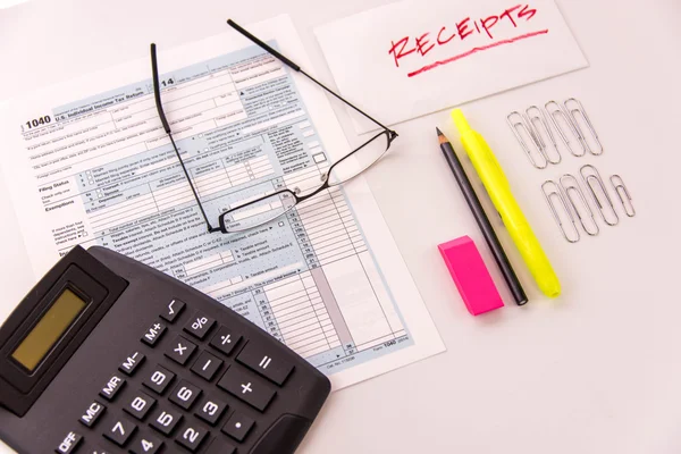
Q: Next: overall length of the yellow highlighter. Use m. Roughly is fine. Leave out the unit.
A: 0.14
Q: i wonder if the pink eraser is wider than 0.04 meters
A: nope
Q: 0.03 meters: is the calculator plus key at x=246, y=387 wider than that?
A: nope
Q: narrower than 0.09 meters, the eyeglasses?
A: nope
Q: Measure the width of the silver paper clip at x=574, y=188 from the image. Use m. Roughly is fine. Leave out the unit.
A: 0.01
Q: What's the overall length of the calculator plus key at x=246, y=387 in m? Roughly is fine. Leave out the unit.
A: 0.03
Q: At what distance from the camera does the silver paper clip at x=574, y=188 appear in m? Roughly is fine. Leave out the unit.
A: 0.59
